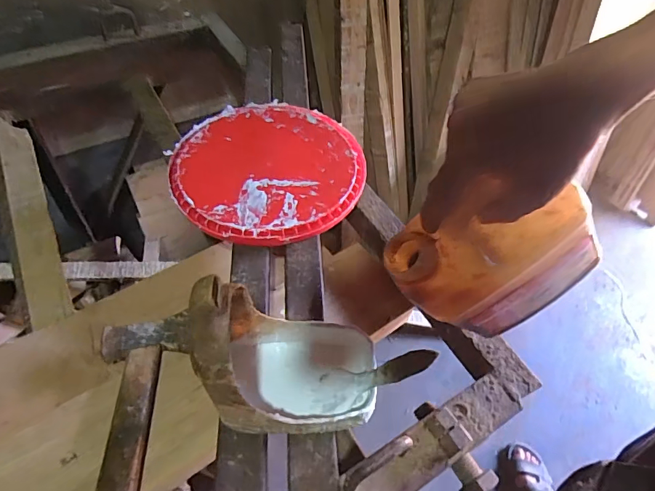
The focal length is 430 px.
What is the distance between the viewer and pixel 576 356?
141.3cm

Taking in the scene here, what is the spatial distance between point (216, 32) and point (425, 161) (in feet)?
2.660

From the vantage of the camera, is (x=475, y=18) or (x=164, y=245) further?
(x=164, y=245)

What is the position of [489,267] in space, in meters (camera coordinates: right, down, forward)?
(0.129, 0.018, 0.339)

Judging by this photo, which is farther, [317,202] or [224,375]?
[317,202]

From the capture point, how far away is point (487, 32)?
1313mm

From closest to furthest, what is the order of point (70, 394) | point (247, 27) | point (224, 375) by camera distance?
point (224, 375)
point (70, 394)
point (247, 27)

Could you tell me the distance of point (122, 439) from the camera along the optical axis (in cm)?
45.3

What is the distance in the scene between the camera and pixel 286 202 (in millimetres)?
609

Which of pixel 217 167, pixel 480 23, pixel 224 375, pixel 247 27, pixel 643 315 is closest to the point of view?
pixel 224 375

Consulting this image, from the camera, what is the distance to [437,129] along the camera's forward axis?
1.446m

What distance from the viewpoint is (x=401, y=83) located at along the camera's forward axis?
1322 millimetres

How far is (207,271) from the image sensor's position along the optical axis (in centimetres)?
65.0

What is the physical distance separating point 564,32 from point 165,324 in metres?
1.332

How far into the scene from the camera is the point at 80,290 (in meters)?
1.271

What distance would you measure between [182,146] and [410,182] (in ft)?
3.147

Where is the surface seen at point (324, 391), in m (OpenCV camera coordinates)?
(-0.003, 0.146, 0.428)

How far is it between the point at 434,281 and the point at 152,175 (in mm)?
1141

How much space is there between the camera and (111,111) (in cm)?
109.5

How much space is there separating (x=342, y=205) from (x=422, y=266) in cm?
28.0

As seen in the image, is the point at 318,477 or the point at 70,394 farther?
the point at 70,394

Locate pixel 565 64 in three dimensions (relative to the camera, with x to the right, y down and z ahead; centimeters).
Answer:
(15.1, -11.5, 27.2)

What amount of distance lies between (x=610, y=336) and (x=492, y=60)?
100.6cm
